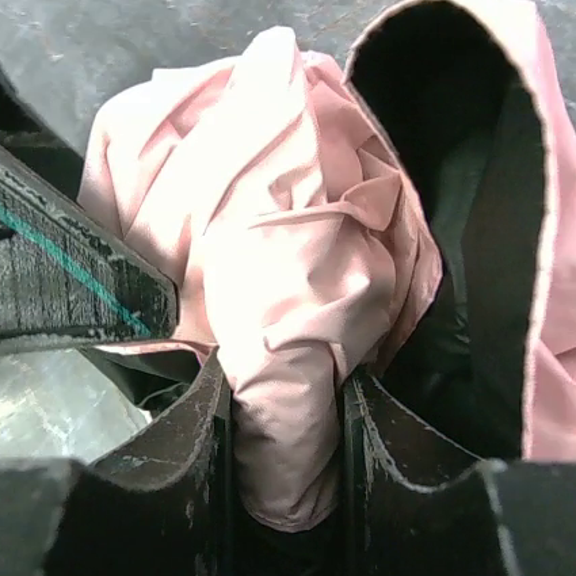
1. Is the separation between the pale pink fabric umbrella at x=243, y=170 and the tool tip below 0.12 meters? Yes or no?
yes
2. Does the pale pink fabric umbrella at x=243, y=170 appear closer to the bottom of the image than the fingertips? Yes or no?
no
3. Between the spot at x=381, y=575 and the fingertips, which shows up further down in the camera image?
the spot at x=381, y=575
